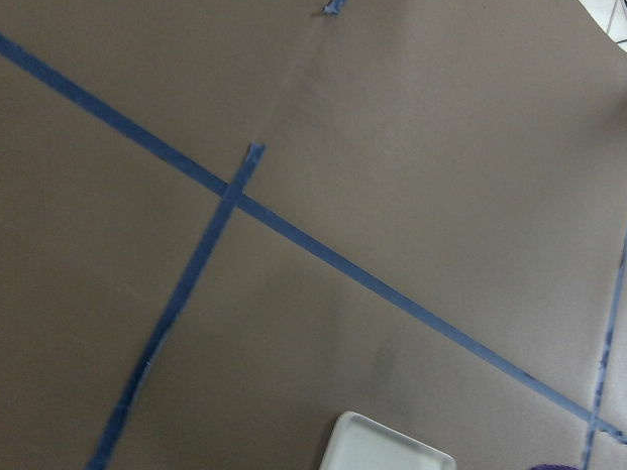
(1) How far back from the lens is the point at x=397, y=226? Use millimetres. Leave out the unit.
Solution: 363
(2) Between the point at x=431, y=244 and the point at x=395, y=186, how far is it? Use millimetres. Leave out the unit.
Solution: 56
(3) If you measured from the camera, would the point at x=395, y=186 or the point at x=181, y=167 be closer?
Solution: point at x=181, y=167
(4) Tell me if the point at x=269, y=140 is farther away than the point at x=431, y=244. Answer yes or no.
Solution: No.
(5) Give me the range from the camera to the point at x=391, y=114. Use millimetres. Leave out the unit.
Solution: 372
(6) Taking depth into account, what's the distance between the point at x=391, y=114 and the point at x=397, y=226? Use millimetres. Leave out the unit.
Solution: 89
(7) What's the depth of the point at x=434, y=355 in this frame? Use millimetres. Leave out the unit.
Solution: 366
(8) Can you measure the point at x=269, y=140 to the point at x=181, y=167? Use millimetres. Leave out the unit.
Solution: 64
